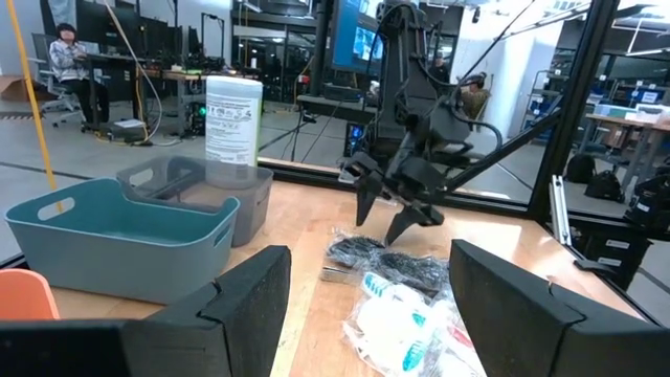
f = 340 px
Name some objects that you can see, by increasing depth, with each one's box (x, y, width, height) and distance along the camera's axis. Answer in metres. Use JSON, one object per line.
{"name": "orange plastic object", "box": [0, 269, 60, 51], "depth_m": 0.240}
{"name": "teal plastic bin", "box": [5, 179, 235, 125], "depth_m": 0.305}
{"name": "clear plastic bag", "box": [343, 271, 142, 106], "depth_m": 0.323}
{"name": "clear plastic bag", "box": [327, 229, 122, 68], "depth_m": 0.410}
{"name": "packaged black item", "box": [373, 252, 76, 45], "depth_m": 0.410}
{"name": "packaged black item", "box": [327, 236, 58, 32], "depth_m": 0.459}
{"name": "gray translucent bin", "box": [117, 156, 156, 91], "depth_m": 0.624}
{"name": "black crate", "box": [576, 232, 76, 58], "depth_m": 0.717}
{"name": "computer monitor", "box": [331, 0, 52, 74], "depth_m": 1.219}
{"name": "computer monitor", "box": [75, 0, 66, 52], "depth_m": 3.666}
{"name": "black backpack", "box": [584, 171, 41, 31], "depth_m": 3.722}
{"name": "computer monitor", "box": [141, 18, 34, 39], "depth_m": 4.265}
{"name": "black backpack", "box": [564, 154, 32, 29], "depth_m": 4.303}
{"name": "computer monitor", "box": [187, 27, 16, 27], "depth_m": 4.682}

